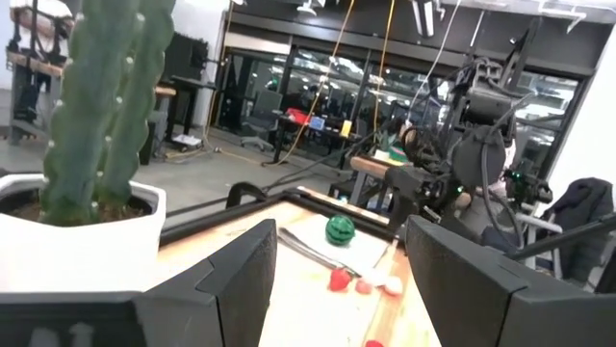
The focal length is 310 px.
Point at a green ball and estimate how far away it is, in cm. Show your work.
Location: (341, 226)
Edges: (340, 215), (340, 245)
Apparent span = 245 - 215 = 30 px
Actual span ≈ 6.0 cm
Depth = focal length × actual span / apparent span = 310 × 6.0 / 30 = 62.0 cm
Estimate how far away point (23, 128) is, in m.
3.061
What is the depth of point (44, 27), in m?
2.874
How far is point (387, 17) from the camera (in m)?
4.400
